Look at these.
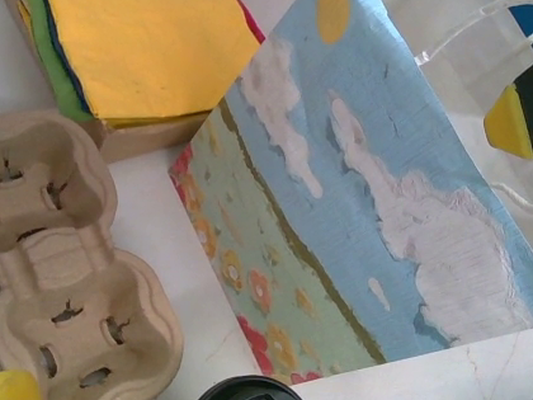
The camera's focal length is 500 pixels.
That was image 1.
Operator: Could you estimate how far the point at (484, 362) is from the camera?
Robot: 55.0 cm
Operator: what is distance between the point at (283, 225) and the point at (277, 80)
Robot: 9.4 cm
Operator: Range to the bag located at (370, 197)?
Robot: 26.5 cm
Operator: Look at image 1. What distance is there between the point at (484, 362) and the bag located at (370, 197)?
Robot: 38.9 cm
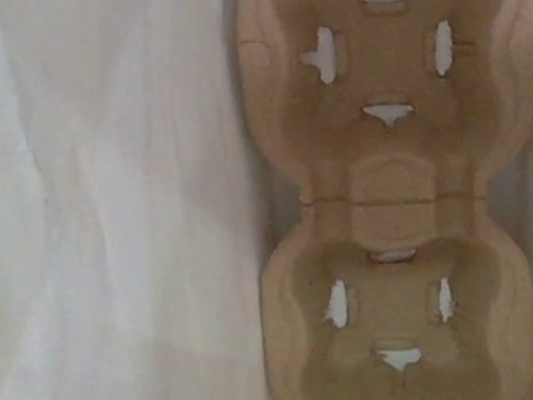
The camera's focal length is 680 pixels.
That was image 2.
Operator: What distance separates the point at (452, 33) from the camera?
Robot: 27.3 cm
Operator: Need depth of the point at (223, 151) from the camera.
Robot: 23.8 cm
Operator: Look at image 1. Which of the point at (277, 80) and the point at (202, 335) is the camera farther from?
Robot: the point at (202, 335)
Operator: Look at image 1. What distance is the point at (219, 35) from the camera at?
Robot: 47.8 cm
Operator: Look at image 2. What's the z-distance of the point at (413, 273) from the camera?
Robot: 29.9 cm
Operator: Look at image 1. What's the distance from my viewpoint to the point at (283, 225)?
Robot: 33.3 cm
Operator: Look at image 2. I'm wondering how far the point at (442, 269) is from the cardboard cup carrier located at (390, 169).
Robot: 6.4 cm
